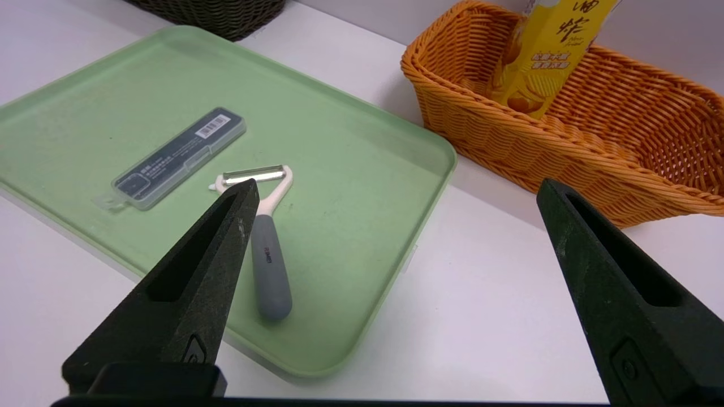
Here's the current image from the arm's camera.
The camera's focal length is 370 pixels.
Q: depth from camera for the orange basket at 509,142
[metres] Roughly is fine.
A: approx. 0.33 m
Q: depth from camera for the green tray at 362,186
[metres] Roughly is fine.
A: approx. 0.34 m
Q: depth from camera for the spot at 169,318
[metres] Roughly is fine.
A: approx. 0.07 m
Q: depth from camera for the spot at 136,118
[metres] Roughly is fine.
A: approx. 0.35 m
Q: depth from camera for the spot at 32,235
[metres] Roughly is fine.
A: approx. 0.27 m
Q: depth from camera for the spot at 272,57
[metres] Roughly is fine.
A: approx. 0.45 m
